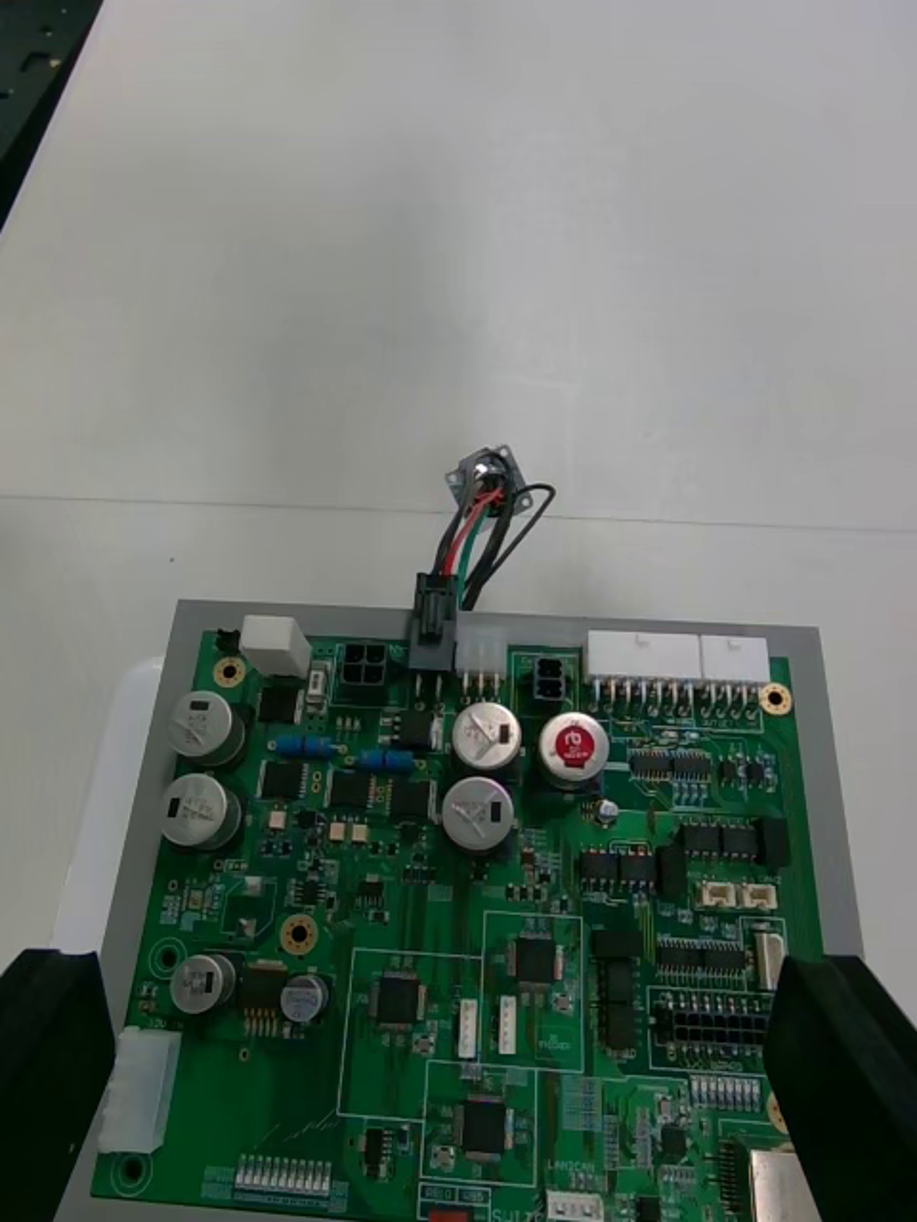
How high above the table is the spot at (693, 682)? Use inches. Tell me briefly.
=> Relative to the table, the height of the spot at (693, 682) is 5.5 inches.
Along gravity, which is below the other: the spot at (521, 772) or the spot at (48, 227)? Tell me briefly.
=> The one that's lower is the spot at (48, 227).
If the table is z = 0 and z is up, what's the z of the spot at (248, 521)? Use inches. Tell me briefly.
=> Measured up from the table, the spot at (248, 521) is at 0.0 inches.
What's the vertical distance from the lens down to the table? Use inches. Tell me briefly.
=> The camera is 13.4 inches above the table.
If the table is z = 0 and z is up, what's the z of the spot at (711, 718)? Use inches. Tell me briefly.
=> Measured up from the table, the spot at (711, 718) is at 5.3 inches.
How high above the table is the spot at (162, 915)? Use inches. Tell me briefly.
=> Relative to the table, the height of the spot at (162, 915) is 5.1 inches.
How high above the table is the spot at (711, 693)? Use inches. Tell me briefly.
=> Measured up from the table, the spot at (711, 693) is at 5.5 inches.
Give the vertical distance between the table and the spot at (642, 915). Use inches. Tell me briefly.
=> Relative to the table, the height of the spot at (642, 915) is 5.2 inches.
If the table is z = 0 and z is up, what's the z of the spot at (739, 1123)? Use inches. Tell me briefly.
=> Relative to the table, the height of the spot at (739, 1123) is 5.1 inches.
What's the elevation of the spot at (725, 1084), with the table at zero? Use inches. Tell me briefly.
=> Relative to the table, the height of the spot at (725, 1084) is 5.1 inches.
